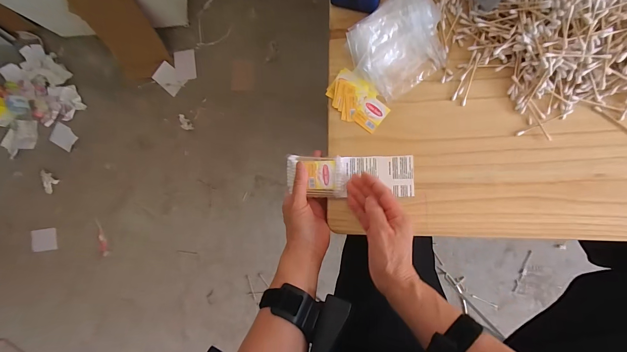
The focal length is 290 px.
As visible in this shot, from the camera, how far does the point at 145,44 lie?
93.9 centimetres

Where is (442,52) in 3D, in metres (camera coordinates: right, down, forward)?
(0.179, -0.171, 0.407)

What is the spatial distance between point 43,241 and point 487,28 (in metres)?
1.373

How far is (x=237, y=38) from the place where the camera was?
964mm

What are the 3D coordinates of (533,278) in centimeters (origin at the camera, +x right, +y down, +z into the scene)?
(60.7, 28.3, 81.0)

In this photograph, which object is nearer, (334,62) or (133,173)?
(334,62)

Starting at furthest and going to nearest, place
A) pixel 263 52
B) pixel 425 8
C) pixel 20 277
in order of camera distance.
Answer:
1. pixel 20 277
2. pixel 263 52
3. pixel 425 8

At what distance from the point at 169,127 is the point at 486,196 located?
0.927 meters

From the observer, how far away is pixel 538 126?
38.4 cm

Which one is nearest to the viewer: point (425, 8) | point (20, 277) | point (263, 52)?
point (425, 8)

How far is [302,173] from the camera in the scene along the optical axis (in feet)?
1.301

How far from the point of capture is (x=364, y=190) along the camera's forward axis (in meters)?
0.396

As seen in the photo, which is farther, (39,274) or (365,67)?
(39,274)

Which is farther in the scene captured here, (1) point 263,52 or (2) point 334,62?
(1) point 263,52

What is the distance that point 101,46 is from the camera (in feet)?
3.171

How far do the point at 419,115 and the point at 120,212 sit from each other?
40.29 inches

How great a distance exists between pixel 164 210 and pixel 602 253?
3.645 feet

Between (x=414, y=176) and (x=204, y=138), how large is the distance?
2.499 ft

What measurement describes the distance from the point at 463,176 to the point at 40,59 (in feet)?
4.387

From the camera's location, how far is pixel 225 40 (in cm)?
97.0

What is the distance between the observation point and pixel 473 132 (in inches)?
15.74

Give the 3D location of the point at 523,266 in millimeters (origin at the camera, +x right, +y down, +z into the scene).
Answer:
(583, 250, 816)

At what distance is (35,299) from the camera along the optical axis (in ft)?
3.428
